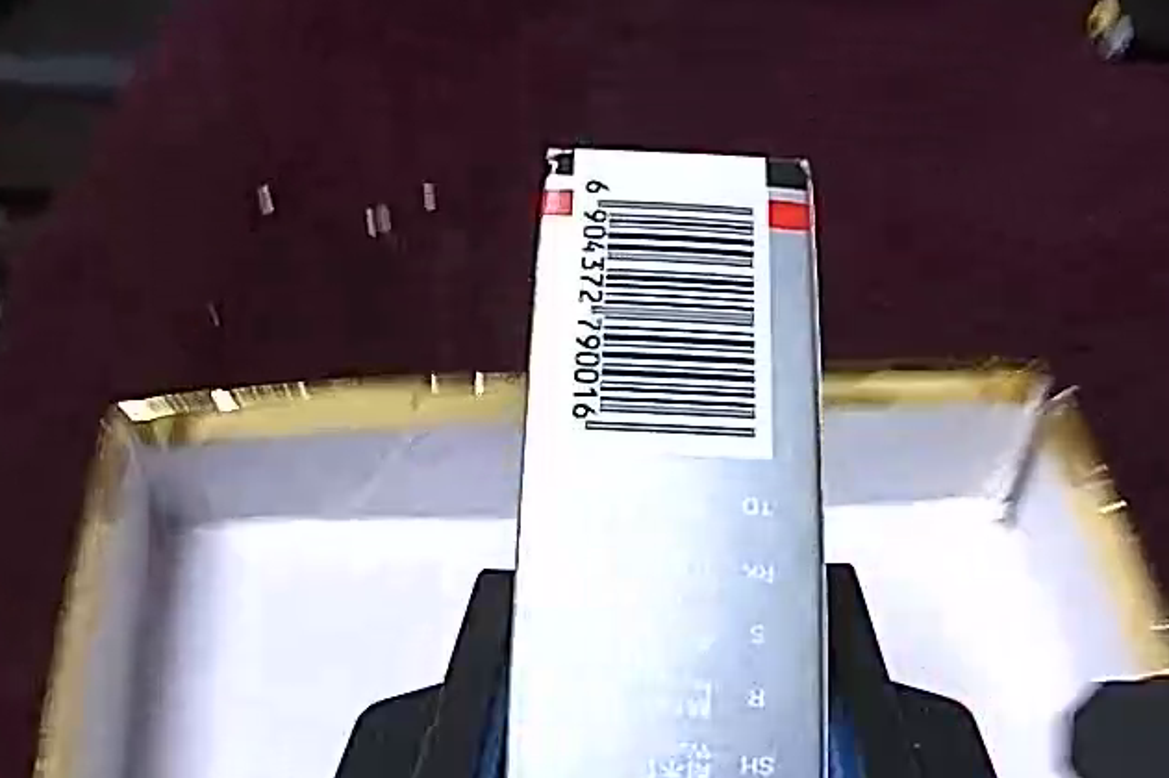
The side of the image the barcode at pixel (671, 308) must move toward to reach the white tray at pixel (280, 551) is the left.
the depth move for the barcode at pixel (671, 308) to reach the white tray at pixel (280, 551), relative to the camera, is farther
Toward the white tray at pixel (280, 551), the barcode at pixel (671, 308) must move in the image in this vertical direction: down.
